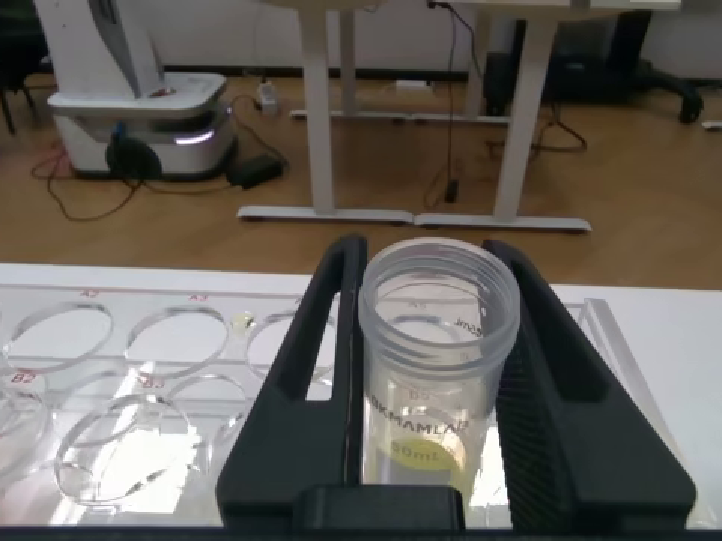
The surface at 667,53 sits 108 in from the camera.
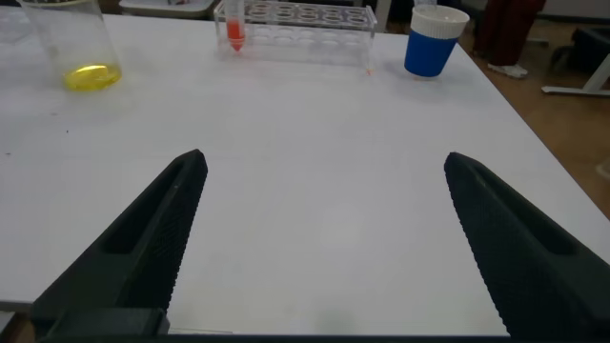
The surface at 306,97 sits 17 in from the camera.
